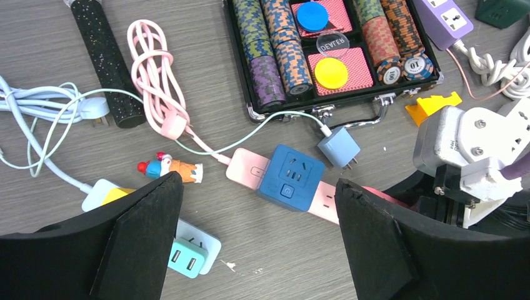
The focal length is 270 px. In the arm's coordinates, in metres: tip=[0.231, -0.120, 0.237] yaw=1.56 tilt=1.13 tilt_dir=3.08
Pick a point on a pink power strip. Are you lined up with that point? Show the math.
Pink power strip: at (249, 164)
Going straight down, the gripper lands at: (244, 206)
Gap right in the image ≈ 0.004 m
Gap up in the image ≈ 0.053 m
Image right, in the arm's axes = (cos(yaw), sin(yaw)) = (cos(1.56), sin(1.56)) = (0.011, 1.000)
Image up, in the arm's axes = (-sin(yaw), cos(yaw)) = (-1.000, 0.011)
Move = gap right · image right + gap up · image up = 0.004 · (0.011, 1.000) + 0.053 · (-1.000, 0.011) = (-0.053, 0.005) m
New position = tip + move = (0.231, -0.120) + (-0.053, 0.005) = (0.178, -0.115) m
Distance to move = √((-0.053)² + 0.005²) = 0.053 m
Lined up (within 0.02 m)? 0.053 ≥ 0.02, so no
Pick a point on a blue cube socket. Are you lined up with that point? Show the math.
Blue cube socket: at (295, 171)
Going straight down, the gripper lands at: (244, 206)
Gap right in the image ≈ 0.052 m
Gap up in the image ≈ 0.033 m
Image right, in the arm's axes = (cos(yaw), sin(yaw)) = (cos(1.56), sin(1.56)) = (0.011, 1.000)
Image up, in the arm's axes = (-sin(yaw), cos(yaw)) = (-1.000, 0.011)
Move = gap right · image right + gap up · image up = 0.052 · (0.011, 1.000) + 0.033 · (-1.000, 0.011) = (-0.032, 0.052) m
New position = tip + move = (0.231, -0.120) + (-0.032, 0.052) = (0.199, -0.068) m
Distance to move = √((-0.032)² + 0.052²) = 0.061 m
Lined up (within 0.02 m)? 0.061 ≥ 0.02, so no
